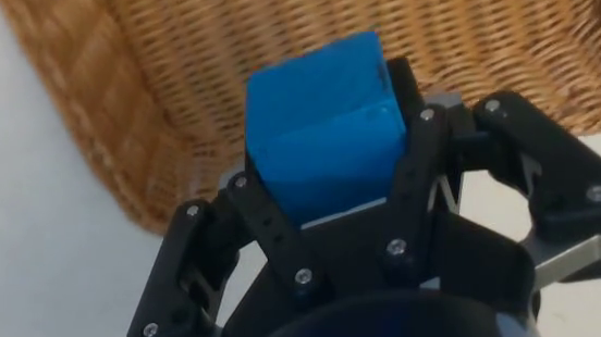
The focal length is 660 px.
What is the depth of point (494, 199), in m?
0.427
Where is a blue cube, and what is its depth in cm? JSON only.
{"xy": [307, 148], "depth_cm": 17.7}
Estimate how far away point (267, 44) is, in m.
0.356
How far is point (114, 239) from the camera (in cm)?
44.6
